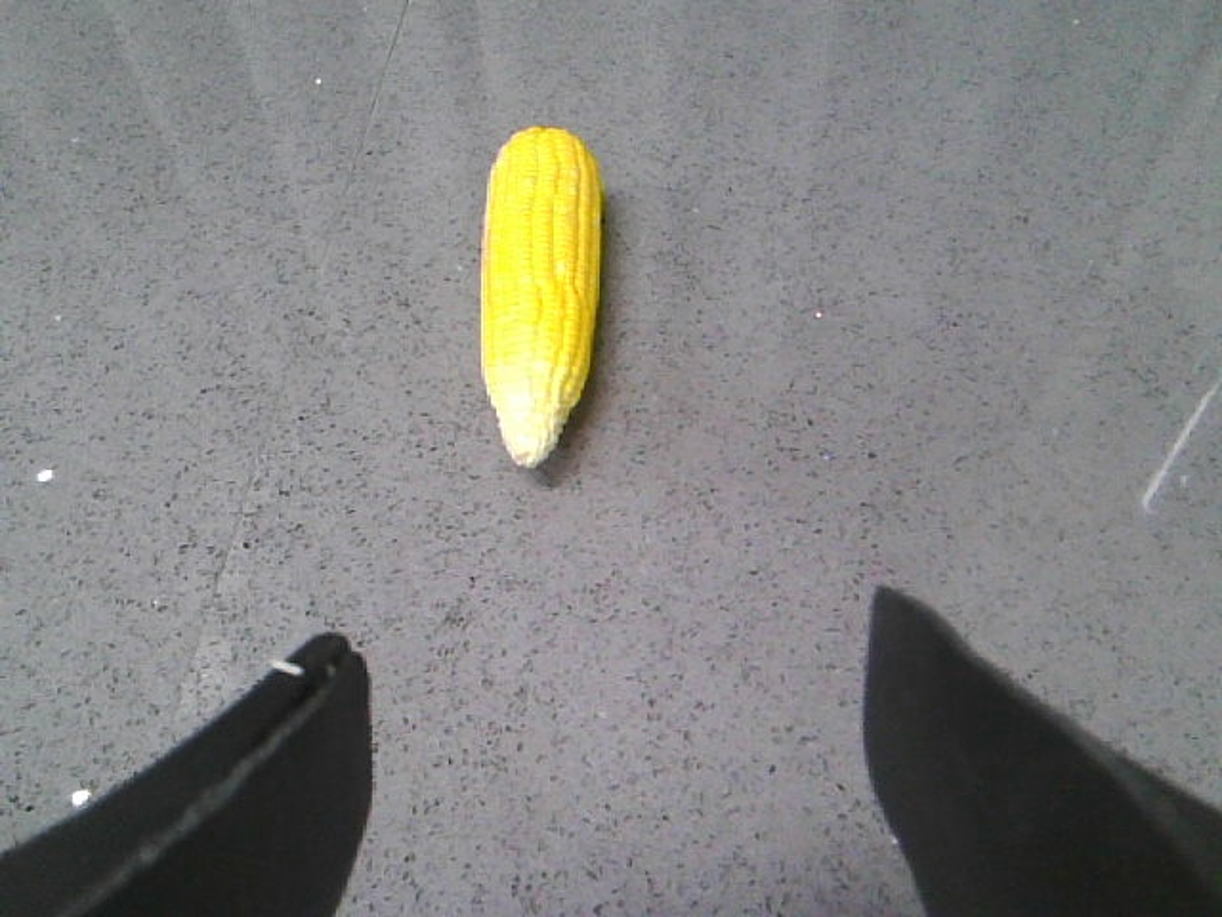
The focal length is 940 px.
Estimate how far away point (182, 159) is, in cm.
49.5
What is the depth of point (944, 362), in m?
0.394
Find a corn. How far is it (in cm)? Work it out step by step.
Pixel: (545, 186)
Endpoints: (482, 294), (597, 299)
Size in the image = √((597 − 482)² + (299 − 294)²) = 115 px
Physical size ≈ 4.5 cm
Depth = focal length × physical size / size in the image = 940 × 4.5 / 115 = 36.8 cm
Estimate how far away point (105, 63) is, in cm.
56.0
